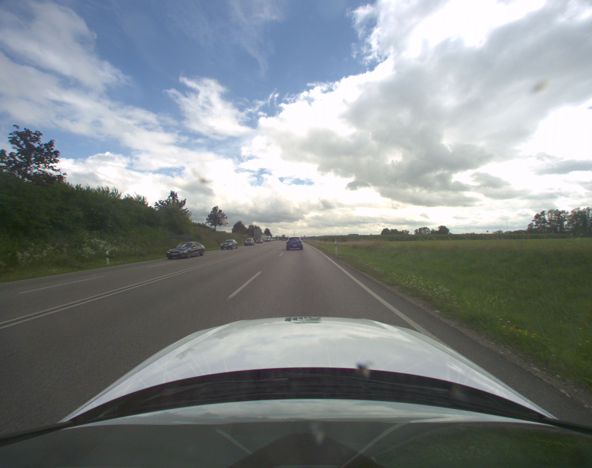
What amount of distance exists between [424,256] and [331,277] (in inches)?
198

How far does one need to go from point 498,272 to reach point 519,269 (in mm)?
444

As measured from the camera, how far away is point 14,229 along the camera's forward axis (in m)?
15.3

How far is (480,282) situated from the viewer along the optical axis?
6.08 metres

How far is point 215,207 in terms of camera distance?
188 ft

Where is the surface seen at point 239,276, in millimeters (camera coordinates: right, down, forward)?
(-2382, 1671, 8626)

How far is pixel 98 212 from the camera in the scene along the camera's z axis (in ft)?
69.1

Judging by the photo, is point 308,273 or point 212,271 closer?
point 308,273

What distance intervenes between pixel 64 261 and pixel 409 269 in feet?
71.2

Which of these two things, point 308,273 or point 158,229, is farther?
point 158,229

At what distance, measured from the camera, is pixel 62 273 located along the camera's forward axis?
485 inches

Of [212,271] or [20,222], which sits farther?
[20,222]

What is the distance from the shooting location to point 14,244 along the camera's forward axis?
14.1 m

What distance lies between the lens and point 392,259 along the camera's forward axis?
467 inches

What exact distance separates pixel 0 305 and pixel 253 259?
1043 cm

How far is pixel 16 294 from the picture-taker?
23.4ft

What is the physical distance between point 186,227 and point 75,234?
17.1 m

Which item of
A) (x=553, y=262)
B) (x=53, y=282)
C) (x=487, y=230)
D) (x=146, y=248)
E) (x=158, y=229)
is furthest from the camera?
(x=158, y=229)

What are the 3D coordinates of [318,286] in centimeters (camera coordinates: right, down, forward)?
(55, 155, 646)

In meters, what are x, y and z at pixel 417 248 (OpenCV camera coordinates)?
(6.02, 0.83, 11.37)

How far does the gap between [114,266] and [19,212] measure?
7.24 meters

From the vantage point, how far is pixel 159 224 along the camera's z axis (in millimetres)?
31536

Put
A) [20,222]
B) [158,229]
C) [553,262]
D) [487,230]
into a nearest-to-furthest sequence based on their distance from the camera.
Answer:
1. [553,262]
2. [487,230]
3. [20,222]
4. [158,229]
